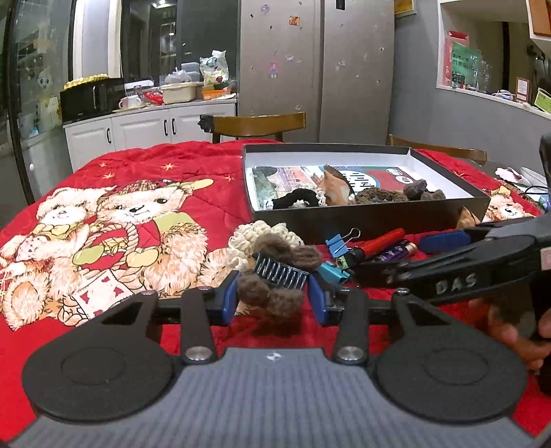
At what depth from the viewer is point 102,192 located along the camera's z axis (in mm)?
344

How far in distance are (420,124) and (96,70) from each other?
2.525 m

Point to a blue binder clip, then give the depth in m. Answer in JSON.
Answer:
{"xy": [339, 237], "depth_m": 0.241}

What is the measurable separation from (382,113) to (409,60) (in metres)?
0.415

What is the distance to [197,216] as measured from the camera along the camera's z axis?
0.290 meters

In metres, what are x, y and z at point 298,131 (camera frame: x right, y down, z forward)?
(0.127, -0.486, 1.413)

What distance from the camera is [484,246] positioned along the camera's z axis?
11.6cm

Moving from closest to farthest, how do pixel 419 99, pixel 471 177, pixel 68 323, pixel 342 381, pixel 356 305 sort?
pixel 342 381 → pixel 356 305 → pixel 68 323 → pixel 471 177 → pixel 419 99

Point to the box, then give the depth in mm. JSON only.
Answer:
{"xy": [372, 220], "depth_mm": 242}

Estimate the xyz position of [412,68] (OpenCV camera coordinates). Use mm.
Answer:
(822, -895, 1198)

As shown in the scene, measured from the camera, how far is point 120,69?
5.477 ft

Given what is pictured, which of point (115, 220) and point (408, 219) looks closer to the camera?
point (408, 219)

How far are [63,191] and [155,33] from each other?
210.0 cm

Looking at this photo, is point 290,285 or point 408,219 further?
point 408,219

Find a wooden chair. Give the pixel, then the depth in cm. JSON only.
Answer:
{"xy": [255, 124], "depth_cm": 107.4}

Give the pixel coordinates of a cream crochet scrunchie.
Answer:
(259, 231)

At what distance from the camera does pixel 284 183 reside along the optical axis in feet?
1.172

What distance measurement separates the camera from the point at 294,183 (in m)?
0.355

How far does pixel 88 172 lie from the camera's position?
423 millimetres

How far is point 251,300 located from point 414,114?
156.5 centimetres

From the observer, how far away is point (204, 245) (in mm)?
241
